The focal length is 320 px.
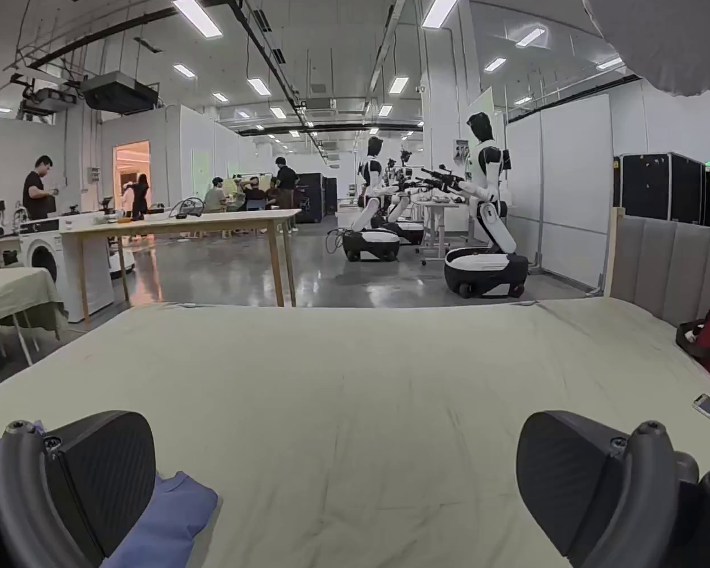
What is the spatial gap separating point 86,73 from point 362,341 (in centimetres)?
823.0

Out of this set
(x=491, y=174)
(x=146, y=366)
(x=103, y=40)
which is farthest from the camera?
(x=103, y=40)

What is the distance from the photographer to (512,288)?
2.52m

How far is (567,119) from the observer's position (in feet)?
8.01

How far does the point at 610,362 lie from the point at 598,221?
2.35m

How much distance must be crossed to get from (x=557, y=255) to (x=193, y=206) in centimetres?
342.8

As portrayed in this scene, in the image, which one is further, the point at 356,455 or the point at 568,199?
the point at 568,199

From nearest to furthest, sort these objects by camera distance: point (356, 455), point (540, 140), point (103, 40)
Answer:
point (356, 455) → point (540, 140) → point (103, 40)

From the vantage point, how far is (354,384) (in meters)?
0.68

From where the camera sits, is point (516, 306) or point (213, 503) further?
point (516, 306)

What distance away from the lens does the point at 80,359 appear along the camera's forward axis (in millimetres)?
691

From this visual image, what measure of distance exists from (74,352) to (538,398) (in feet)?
4.04

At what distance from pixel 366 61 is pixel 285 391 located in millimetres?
9108

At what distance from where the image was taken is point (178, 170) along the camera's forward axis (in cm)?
598.5

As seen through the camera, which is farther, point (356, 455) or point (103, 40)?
point (103, 40)

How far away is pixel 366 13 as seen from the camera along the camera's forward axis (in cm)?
534.2

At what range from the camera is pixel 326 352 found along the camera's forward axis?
0.83 m

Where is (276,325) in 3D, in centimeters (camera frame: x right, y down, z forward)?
(-24.9, 13.6, 100.4)

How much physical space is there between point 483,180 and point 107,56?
8.51 meters

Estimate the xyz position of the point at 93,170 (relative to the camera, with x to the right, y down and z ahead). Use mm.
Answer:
(-6079, -2542, 5517)

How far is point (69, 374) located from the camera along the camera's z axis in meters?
0.61

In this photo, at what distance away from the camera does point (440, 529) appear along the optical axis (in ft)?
1.08

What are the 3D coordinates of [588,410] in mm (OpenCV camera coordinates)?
(467, 262, 508)
